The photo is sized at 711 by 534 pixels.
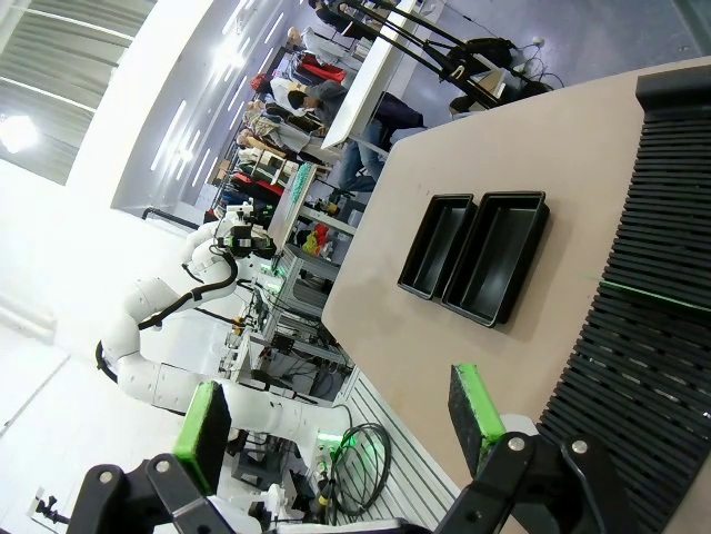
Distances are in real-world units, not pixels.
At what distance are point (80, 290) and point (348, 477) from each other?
3.90 m

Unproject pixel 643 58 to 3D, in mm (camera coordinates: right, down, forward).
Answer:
(1347, -1024, 1331)

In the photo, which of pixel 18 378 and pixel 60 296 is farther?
pixel 60 296

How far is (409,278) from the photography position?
0.76 meters

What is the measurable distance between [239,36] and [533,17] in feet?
14.86

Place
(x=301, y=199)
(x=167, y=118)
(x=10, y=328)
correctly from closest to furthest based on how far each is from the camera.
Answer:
1. (x=301, y=199)
2. (x=10, y=328)
3. (x=167, y=118)

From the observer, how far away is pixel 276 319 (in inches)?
103.81

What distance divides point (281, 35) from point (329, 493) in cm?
838.0

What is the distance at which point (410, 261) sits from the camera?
2.476 ft

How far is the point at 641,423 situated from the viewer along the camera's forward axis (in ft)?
0.85

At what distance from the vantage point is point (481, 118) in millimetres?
749

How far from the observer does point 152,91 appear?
11.296 feet

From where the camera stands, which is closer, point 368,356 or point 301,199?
point 368,356

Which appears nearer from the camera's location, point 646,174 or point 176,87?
point 646,174

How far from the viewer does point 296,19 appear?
6.60 metres

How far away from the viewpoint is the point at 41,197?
3236 millimetres

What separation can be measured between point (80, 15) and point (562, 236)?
4930mm

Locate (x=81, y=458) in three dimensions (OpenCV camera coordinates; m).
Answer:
(-2.278, 1.505, 2.527)

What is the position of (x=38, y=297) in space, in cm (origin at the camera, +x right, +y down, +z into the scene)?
(-345.9, 22.4, 338.9)

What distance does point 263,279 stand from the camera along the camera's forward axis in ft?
9.16

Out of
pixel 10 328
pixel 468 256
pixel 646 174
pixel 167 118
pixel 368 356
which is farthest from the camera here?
pixel 167 118

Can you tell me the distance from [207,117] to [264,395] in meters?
6.21

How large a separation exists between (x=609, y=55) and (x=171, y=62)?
387.1 cm
